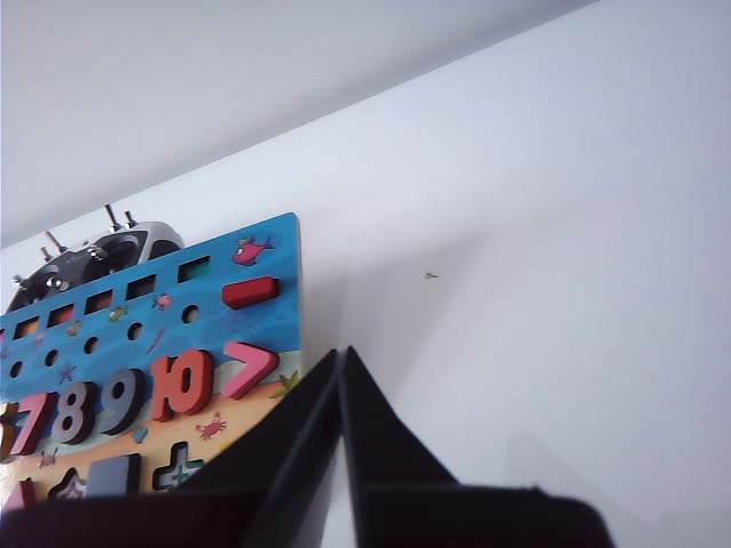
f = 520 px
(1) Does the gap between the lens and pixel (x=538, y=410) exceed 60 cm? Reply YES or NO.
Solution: NO
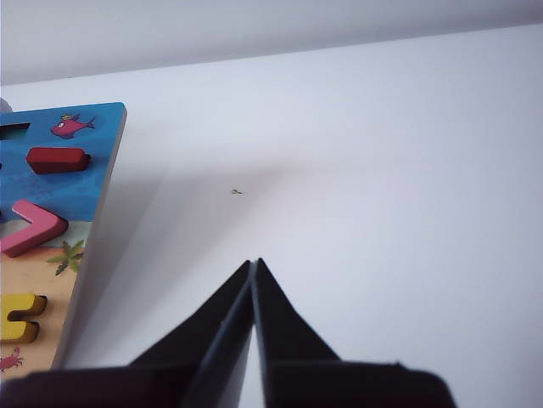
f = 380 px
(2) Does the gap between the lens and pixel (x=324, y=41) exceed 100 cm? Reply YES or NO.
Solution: NO
